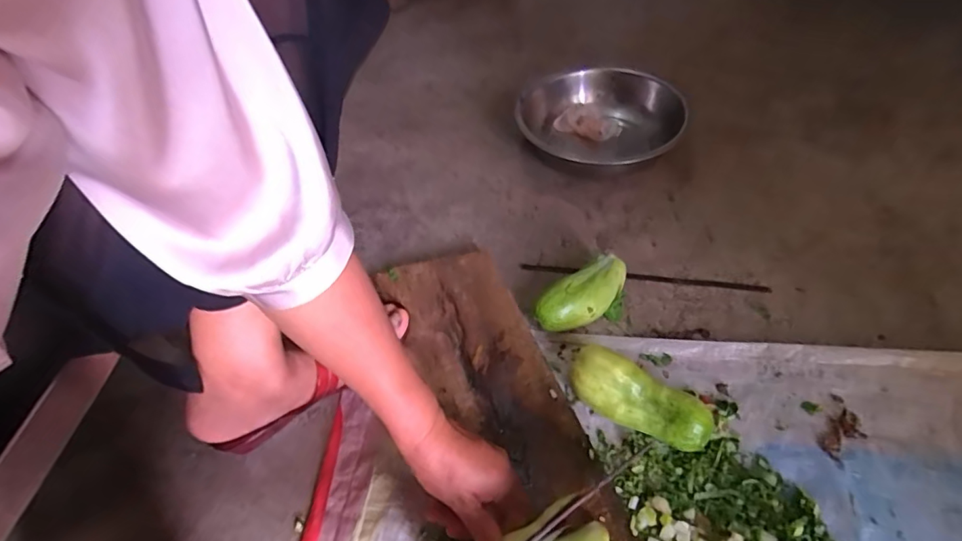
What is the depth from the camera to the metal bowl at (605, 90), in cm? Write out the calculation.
Opposite edges: (514, 114), (687, 114)
Physical span parallel to the image plane ≈ 27.7 cm
Apparent span = 687 − 514 = 173 px
Focal length ≈ 510 px
Depth = focal length × physical span / apparent span = 510 × 27.7 / 173 = 81.7 cm
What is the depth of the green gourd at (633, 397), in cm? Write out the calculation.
Opposite edges: (570, 363), (711, 437)
Physical span parallel to the image plane ≈ 15.9 cm
Apparent span = √((711 − 570)² + (437 − 363)²) = 159 px
Depth = focal length × physical span / apparent span = 510 × 15.9 / 159 = 51.0 cm
